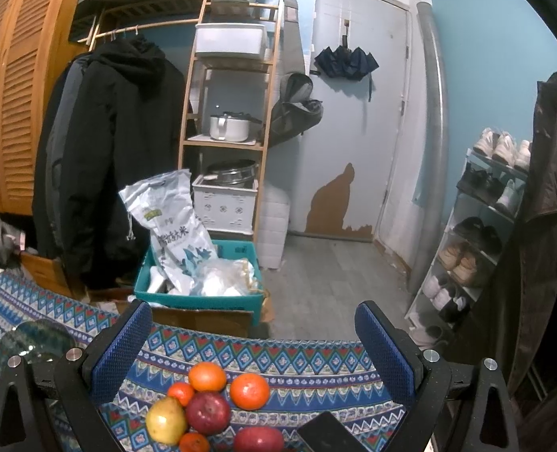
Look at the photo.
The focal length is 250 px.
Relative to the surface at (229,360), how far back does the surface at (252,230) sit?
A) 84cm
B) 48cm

B)

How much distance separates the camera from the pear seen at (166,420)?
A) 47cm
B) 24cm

B)

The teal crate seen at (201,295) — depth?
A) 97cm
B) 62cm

B)

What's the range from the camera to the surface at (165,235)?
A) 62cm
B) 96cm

A)

